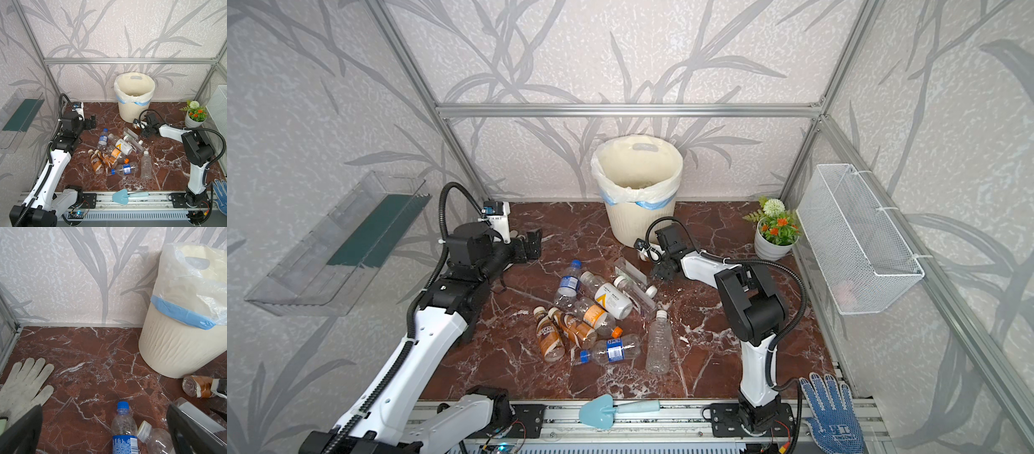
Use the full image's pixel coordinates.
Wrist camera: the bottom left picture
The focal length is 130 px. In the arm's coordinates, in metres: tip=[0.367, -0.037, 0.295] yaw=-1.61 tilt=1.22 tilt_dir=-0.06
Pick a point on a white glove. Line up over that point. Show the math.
White glove: at (21, 384)
Spot straight below the gripper: (95, 451)
Error right in the image ≈ -0.222 m
Error up in the image ≈ 0.143 m
Image right, in the arm's axes = (cos(yaw), sin(yaw)) = (cos(-1.61), sin(-1.61)) = (-0.039, -0.999)
Image up, in the arm's axes = (-sin(yaw), cos(yaw)) = (0.999, -0.039)
Move = error right · image right + error up · image up = -0.222 · (-0.039, -0.999) + 0.143 · (0.999, -0.039) = (0.152, 0.216) m
Goal = tip + move = (0.367, -0.037) + (0.152, 0.216) = (0.519, 0.179) m
Distance to move = √(0.152² + 0.216²) = 0.264 m
Lined up before moving (within 0.02 m)? 0.264 ≥ 0.02, so no
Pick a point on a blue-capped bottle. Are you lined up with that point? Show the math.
Blue-capped bottle: at (124, 423)
Spot straight below the gripper: (95, 451)
Error right in the image ≈ 0.063 m
Error up in the image ≈ 0.043 m
Image right, in the arm's axes = (cos(yaw), sin(yaw)) = (cos(-1.61), sin(-1.61)) = (-0.039, -0.999)
Image up, in the arm's axes = (-sin(yaw), cos(yaw)) = (0.999, -0.039)
Move = error right · image right + error up · image up = 0.063 · (-0.039, -0.999) + 0.043 · (0.999, -0.039) = (0.040, -0.065) m
Goal = tip + move = (0.367, -0.037) + (0.040, -0.065) = (0.407, -0.102) m
Distance to move = √(0.040² + (-0.065)²) = 0.076 m
Lined up (within 0.02 m)? 0.076 ≥ 0.02, so no
